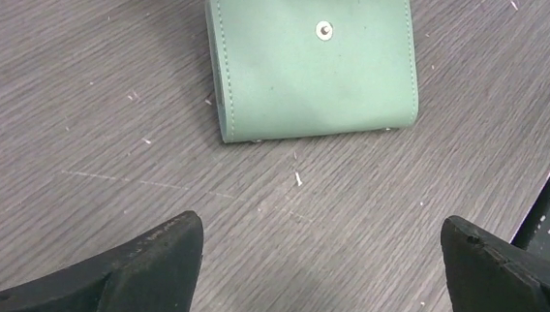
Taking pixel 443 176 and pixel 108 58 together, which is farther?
pixel 443 176

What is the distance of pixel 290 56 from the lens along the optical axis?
191mm

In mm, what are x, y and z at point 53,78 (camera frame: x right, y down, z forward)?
(-94, -33, 194)

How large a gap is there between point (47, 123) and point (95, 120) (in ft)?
0.058

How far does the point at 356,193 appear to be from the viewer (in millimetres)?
213

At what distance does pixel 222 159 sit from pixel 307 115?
0.045 m

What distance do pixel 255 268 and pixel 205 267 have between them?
0.021 m

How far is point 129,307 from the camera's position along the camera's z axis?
97 millimetres

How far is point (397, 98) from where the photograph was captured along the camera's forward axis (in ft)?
0.696

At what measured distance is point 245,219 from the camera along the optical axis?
0.194 m

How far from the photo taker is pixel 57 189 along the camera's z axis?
0.179 m

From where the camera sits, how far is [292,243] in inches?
7.70

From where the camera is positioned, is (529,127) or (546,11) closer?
(529,127)

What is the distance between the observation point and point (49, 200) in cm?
17.7

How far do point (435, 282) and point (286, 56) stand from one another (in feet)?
0.447

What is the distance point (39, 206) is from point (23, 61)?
0.064 m

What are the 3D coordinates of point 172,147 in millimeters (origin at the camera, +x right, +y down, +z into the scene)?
(-46, -4, 197)

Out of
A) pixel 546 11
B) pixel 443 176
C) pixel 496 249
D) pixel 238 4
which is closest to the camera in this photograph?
pixel 496 249

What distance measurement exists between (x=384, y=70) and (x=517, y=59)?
0.142m

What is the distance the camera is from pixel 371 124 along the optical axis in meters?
0.213

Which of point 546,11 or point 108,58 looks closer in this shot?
point 108,58

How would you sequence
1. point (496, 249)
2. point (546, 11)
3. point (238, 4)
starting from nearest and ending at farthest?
point (496, 249) → point (238, 4) → point (546, 11)

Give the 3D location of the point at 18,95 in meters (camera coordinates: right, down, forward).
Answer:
(-0.105, -0.025, 0.188)
